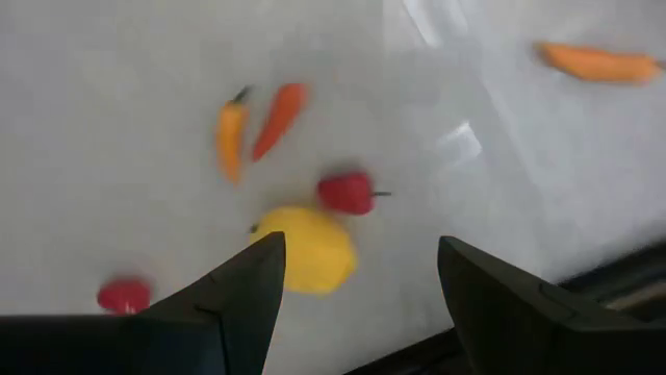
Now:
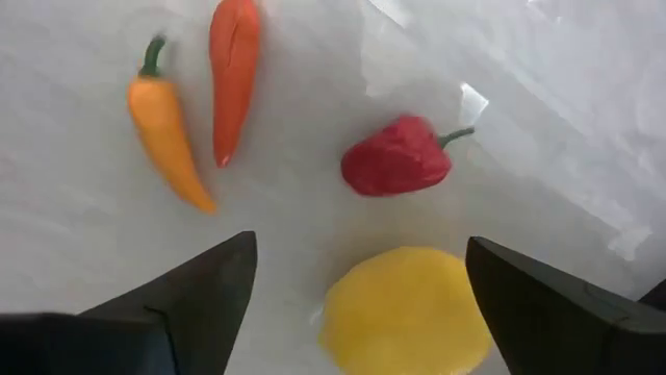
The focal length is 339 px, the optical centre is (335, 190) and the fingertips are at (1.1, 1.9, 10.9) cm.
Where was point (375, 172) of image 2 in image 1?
[332, 197]
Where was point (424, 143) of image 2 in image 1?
[361, 193]
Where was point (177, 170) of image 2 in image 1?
[229, 156]
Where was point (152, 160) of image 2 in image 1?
[218, 146]
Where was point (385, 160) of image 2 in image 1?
[339, 195]
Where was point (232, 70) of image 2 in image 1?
[278, 120]
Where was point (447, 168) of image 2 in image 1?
[369, 209]
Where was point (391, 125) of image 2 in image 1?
[349, 177]
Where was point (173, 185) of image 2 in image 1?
[222, 162]
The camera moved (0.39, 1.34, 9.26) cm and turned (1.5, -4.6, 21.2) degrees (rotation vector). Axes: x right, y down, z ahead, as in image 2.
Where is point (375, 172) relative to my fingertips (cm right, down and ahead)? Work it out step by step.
Match in image 1: (332, 197)
Lens distortion: small
Corrected for the turn = (332, 197) rotated by (-1.5, 4.6, -21.2) degrees = (363, 201)
Disparity in y = 201 - 172 = 29 px
Pixels from centre = 201 - 190 = 11 px
Depth = (focal length * move down - pixels from centre * move ahead) / disparity = (339 * 1.34 - 11 * 9.26) / 29 = (454.26 - 101.86) / 29 = 352.4 / 29 = 12.2 cm
Right of the camera = (x - centre x) * depth / focal length = (375 - 335) * 12.2 / 339 = 1.4 cm
Down from the camera = (y - centre y) * depth / focal length = (172 - 190) * 12.2 / 339 = -0.6 cm
From the fingertips = (right, down, depth) - fingertips = (1.4, -0.6, 12.2) - (1.1, 1.9, 10.9) = (0.3, -2.5, 1.3) cm
If I closed now, would that point be between the fingertips? no
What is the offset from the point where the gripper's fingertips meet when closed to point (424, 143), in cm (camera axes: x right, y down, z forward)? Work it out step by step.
Match in image 1: (361, 193)
Lens distortion: small
Corrected for the turn = (361, 193) rotated by (-1.5, 4.6, -21.2) degrees = (389, 187)
Disparity in y = 187 - 143 = 44 px
Pixels from centre = 187 - 190 = -3 px
Depth = (focal length * move down - pixels from centre * move ahead) / disparity = (339 * 1.34 - (-3) * 9.26) / 44 = (454.26 - (-27.78)) / 44 = 482.04 / 44 = 11.0 cm
Right of the camera = (x - centre x) * depth / focal length = (424 - 335) * 11.0 / 339 = 2.9 cm
Down from the camera = (y - centre y) * depth / focal length = (143 - 190) * 11.0 / 339 = -1.5 cm
From the fingertips = (right, down, depth) - fingertips = (2.9, -1.5, 11.0) - (1.1, 1.9, 10.9) = (1.8, -3.4, 0.1) cm
If I closed now, would that point be between the fingertips? no
